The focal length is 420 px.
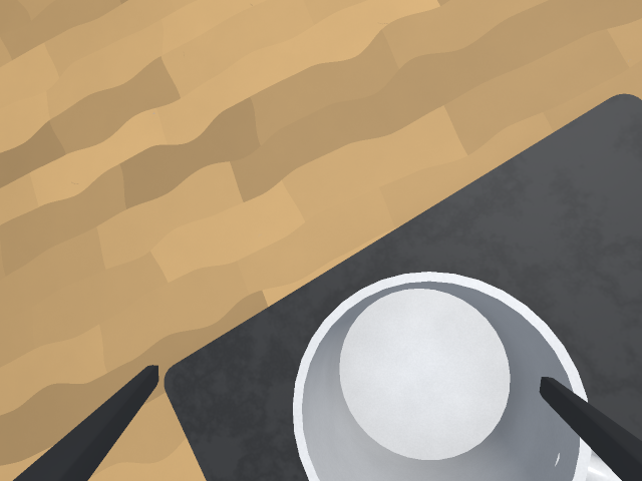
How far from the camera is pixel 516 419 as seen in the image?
0.178 meters

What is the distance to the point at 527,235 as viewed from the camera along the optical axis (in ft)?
0.688

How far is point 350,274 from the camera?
224 millimetres

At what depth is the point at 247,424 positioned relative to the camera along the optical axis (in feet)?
0.732

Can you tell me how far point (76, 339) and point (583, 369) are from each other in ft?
0.894

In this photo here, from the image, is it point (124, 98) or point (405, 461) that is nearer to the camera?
point (405, 461)

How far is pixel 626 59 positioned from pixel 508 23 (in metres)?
0.061

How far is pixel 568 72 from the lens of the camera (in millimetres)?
218

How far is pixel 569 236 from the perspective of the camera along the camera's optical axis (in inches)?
8.10

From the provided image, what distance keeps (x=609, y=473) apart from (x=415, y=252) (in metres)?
0.118

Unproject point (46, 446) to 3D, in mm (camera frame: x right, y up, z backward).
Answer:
(-159, -119, -245)

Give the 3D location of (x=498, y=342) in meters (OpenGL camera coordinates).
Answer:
(0.084, -0.049, -0.202)

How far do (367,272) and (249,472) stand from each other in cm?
12.1

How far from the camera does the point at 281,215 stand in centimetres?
23.7

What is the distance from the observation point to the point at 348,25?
246 mm

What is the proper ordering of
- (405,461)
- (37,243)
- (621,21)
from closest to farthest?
1. (405,461)
2. (621,21)
3. (37,243)

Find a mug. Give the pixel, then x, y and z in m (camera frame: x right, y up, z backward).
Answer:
(436, 389), at (0.056, -0.072, -0.204)

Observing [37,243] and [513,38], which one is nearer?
[513,38]
